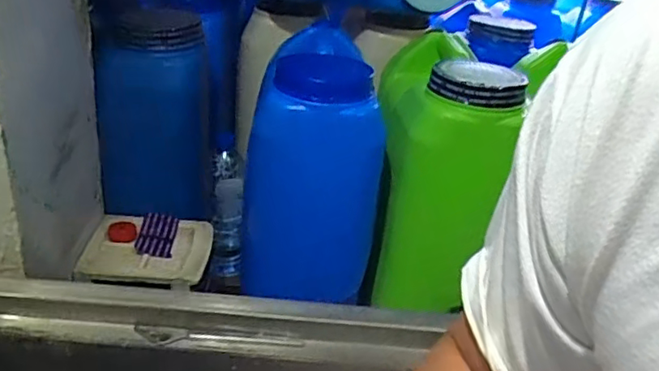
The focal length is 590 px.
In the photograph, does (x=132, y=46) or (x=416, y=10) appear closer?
(x=132, y=46)

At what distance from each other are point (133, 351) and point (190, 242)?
0.965ft

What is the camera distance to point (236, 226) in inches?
39.89

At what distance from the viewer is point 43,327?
58.1 cm

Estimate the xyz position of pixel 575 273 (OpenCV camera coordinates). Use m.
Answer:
(0.101, 0.036, 0.244)

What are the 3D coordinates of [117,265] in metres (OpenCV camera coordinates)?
(-0.287, 0.109, 0.789)

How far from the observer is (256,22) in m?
1.075

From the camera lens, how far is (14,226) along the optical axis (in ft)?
1.968

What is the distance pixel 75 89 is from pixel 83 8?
5.06 inches

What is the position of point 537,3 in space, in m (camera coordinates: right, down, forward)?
(0.564, -0.493, 1.593)

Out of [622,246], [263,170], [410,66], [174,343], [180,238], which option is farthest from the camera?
[410,66]

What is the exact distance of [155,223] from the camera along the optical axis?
0.869 metres

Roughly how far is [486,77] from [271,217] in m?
0.348

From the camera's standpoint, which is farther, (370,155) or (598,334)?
(370,155)

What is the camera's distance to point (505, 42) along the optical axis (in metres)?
1.148

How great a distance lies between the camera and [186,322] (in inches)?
23.51

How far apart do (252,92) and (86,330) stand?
692 mm

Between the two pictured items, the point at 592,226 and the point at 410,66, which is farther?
the point at 410,66

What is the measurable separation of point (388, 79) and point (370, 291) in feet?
1.132

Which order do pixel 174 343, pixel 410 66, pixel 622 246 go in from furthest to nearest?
pixel 410 66 → pixel 174 343 → pixel 622 246

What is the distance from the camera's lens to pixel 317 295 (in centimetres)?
90.5

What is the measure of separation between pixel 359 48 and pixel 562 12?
2.768 feet

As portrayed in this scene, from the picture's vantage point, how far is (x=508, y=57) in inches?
44.94
